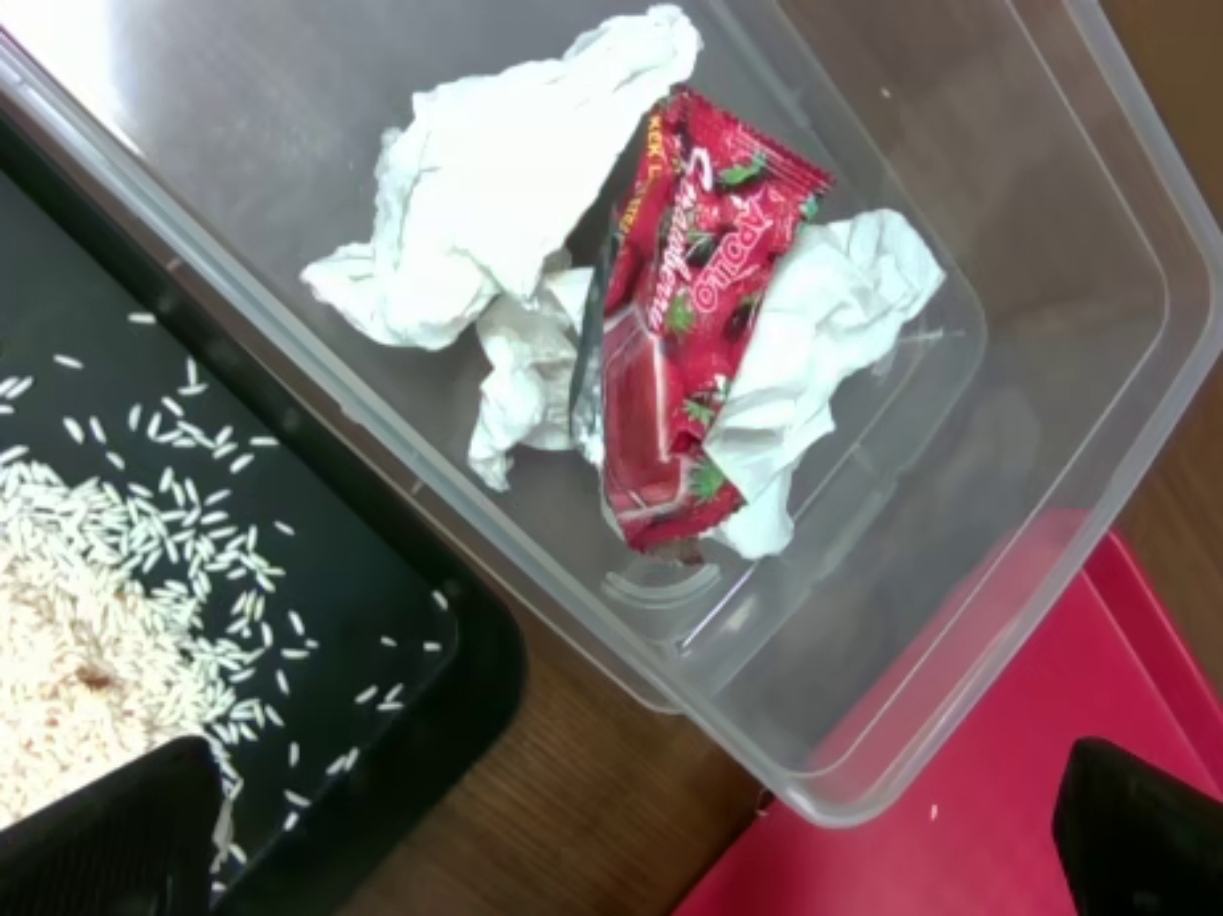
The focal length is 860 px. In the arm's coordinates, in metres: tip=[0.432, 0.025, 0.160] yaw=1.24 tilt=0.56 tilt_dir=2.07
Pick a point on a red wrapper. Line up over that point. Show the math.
Red wrapper: pixel (726, 194)
Spot straight below the gripper: (413, 565)
Error right in the picture ≈ 0.081 m
Error up in the picture ≈ 0.107 m
Picture right, in the arm's axes = (cos(yaw), sin(yaw)) = (cos(1.24), sin(1.24)) = (0.325, 0.946)
Picture up, in the arm's axes = (-sin(yaw), cos(yaw)) = (-0.946, 0.325)
Move = error right × picture right + error up × picture up = 0.081 × (0.325, 0.946) + 0.107 × (-0.946, 0.325) = (-0.075, 0.111) m
Target = tip + move = (0.432, 0.025) + (-0.075, 0.111) = (0.357, 0.136) m
Distance to move = √((-0.075)² + 0.111²) = 0.134 m
Lined up to begin with (within 0.02 m)? 0.134 ≥ 0.02, so no
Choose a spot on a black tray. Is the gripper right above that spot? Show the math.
Black tray: pixel (14, 260)
Spot straight below the gripper: (413, 565)
Error right in the picture ≈ -0.096 m
Error up in the picture ≈ 0.079 m
Picture right, in the arm's axes = (cos(yaw), sin(yaw)) = (cos(1.24), sin(1.24)) = (0.325, 0.946)
Picture up, in the arm's axes = (-sin(yaw), cos(yaw)) = (-0.946, 0.325)
Move = error right × picture right + error up × picture up = -0.096 × (0.325, 0.946) + 0.079 × (-0.946, 0.325) = (-0.106, -0.065) m
Target = tip + move = (0.432, 0.025) + (-0.106, -0.065) = (0.326, -0.040) m
Distance to move = √((-0.106)² + (-0.065)²) = 0.124 m
Lined up (within 0.02 m)? 0.124 ≥ 0.02, so no
